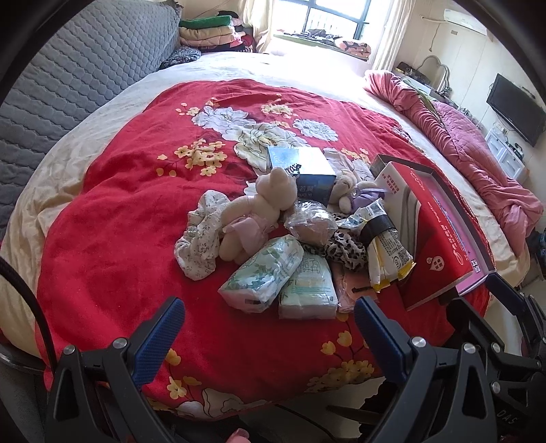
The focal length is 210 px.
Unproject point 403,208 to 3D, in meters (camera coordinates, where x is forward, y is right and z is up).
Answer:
(0.218, 0.163, 0.037)

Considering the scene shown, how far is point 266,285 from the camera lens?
0.528 ft

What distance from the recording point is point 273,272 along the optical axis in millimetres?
171

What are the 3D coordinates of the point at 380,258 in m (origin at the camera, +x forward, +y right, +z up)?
(0.179, 0.104, -0.019)

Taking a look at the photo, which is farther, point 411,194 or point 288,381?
point 411,194

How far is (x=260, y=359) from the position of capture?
169 millimetres

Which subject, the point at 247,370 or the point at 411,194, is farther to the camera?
the point at 411,194

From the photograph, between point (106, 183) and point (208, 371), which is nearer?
point (208, 371)

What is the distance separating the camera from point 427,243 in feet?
0.612

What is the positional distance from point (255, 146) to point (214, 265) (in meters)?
0.241

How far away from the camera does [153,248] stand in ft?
0.677

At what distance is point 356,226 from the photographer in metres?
0.207

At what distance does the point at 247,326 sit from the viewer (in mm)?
181

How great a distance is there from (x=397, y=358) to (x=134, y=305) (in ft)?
0.693

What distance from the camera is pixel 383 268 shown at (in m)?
0.176

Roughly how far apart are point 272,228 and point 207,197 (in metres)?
0.090

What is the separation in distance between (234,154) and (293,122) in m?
0.216

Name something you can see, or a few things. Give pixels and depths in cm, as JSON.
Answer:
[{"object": "red quilt", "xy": [113, 211], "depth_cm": 20.9}]
